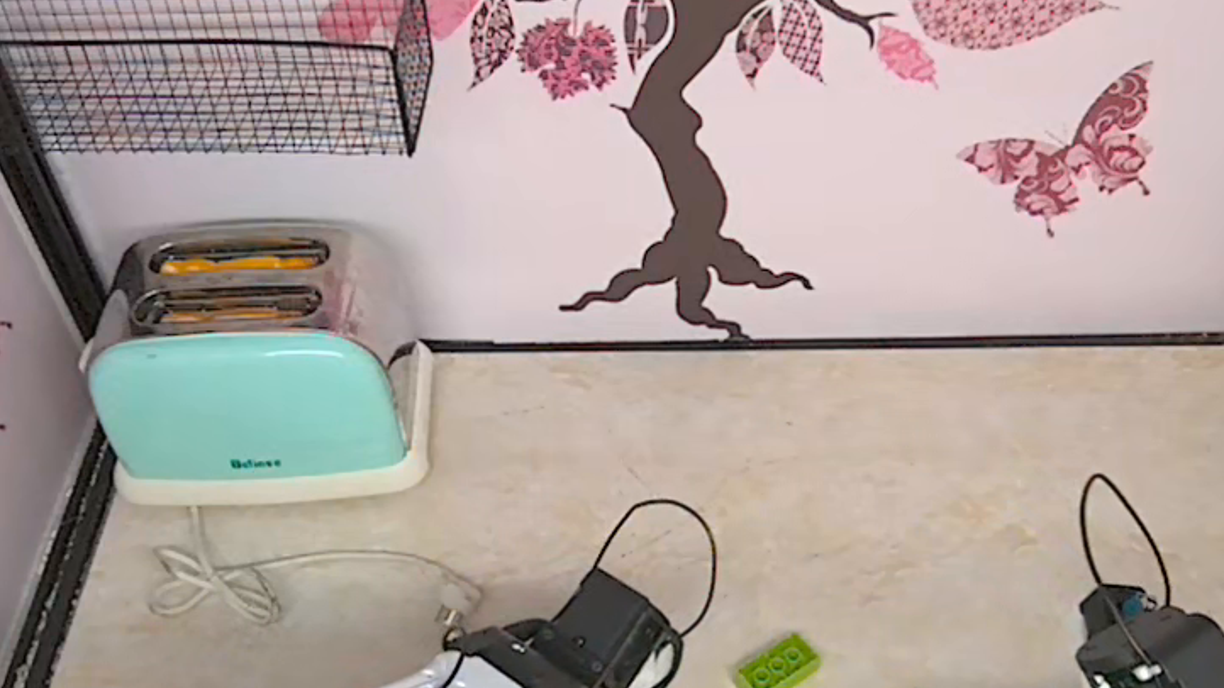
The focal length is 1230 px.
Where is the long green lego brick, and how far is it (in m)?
(768, 680), 0.977 m
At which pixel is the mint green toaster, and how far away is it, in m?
(222, 346), 1.006 m
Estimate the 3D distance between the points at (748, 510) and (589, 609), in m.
0.386
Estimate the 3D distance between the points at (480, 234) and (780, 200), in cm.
29.2
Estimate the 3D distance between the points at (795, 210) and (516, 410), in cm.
32.9
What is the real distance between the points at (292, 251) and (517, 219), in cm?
23.0
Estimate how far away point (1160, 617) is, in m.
0.612
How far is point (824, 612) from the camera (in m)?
1.041
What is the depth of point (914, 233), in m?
1.194
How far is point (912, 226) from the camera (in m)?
1.183
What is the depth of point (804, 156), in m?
1.130
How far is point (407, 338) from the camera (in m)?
1.163
